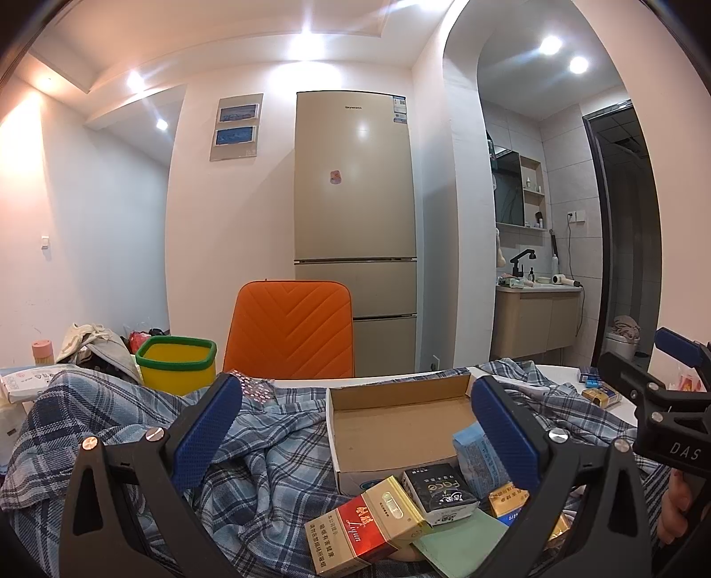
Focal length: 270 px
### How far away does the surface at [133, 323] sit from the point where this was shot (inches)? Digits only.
93.5

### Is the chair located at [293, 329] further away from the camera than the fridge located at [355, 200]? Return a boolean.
False

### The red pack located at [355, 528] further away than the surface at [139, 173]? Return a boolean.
False

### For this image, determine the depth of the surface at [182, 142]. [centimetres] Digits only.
136.6

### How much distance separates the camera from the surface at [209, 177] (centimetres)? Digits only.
143.7

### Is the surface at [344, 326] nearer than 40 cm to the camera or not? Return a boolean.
False

